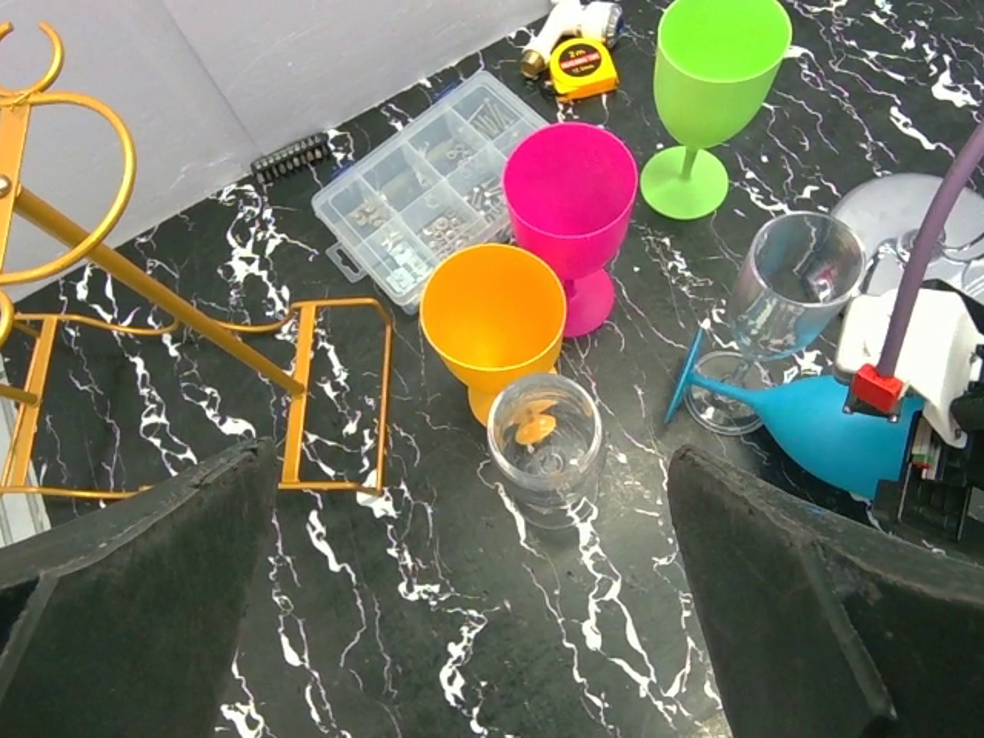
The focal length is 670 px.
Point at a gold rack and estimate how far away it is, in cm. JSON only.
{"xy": [9, 200], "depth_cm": 24.6}
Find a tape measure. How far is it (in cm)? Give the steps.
Pixel: (585, 76)
Edges: (550, 75), (612, 60)
Size in pixels = √((612 - 550)² + (75 - 60)²) = 64 px
Actual size ≈ 5.8 cm
Depth = focal length × actual size / size in pixels = 670 × 5.8 / 64 = 60.7 cm
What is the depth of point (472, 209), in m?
0.558
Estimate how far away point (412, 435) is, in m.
0.542
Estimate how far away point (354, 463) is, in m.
0.541
